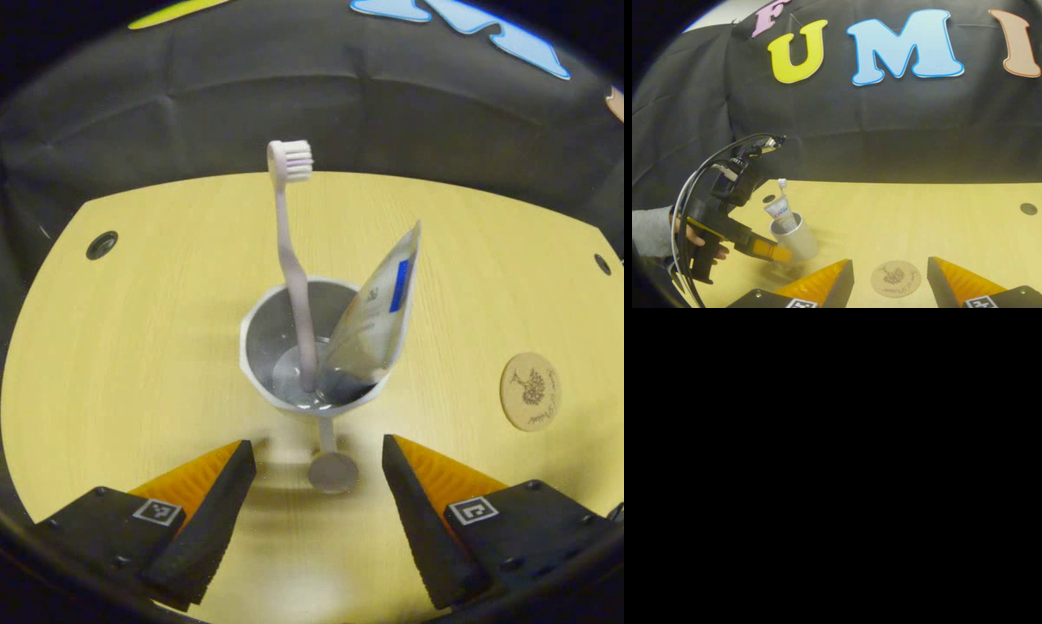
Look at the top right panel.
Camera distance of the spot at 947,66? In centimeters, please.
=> Around 43.4 cm.
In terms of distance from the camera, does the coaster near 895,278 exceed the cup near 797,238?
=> No.
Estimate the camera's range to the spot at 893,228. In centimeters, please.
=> Around 38.5 cm.
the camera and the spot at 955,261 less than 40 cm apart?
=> Yes.
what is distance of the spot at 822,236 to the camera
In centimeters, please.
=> Looks like 41.2 cm.
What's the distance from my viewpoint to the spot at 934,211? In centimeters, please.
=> 40.1 cm from the camera.
